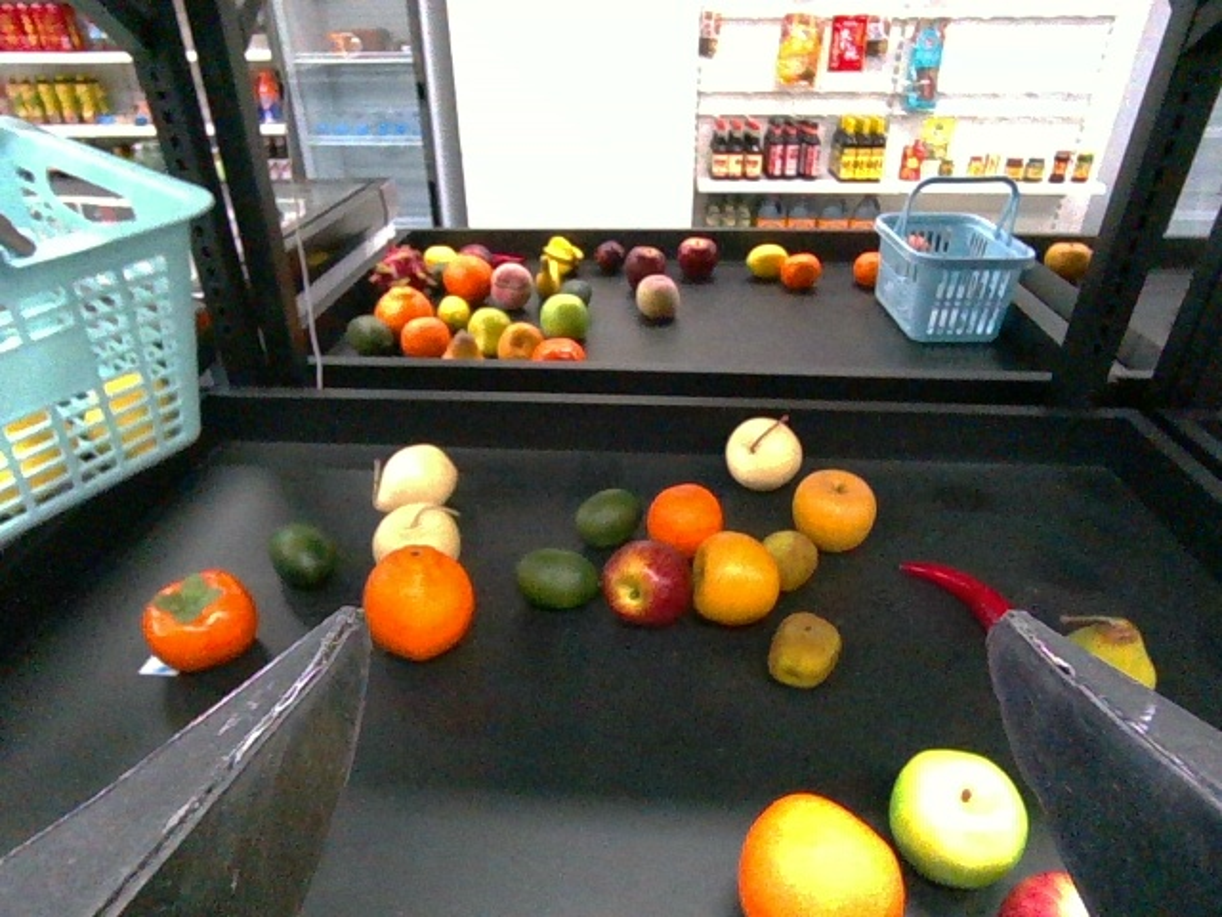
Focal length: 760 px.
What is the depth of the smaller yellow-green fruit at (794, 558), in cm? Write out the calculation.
True size: about 5.6 cm
Opposite edges: (783, 531), (805, 583)
Size in the image = sqrt((805 - 783)^2 + (583 - 531)^2) = 56 px
Distance from the camera = focal length * true size / size in the image = 760 * 5.6 / 56 = 76.0 cm
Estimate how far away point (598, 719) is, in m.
0.621
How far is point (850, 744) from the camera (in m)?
0.596
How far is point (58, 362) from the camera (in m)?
0.494
